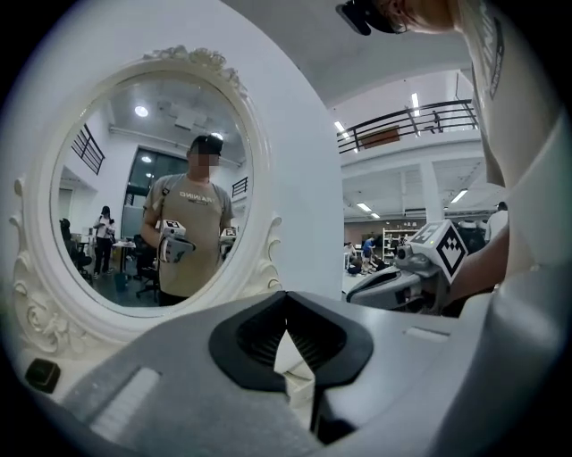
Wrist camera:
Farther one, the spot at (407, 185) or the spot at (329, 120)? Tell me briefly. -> Looks like the spot at (407, 185).
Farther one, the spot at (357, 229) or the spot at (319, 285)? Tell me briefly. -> Looks like the spot at (357, 229).
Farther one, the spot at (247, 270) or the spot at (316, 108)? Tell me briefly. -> Looks like the spot at (316, 108).
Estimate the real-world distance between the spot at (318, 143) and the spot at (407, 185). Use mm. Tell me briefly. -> 3231 mm
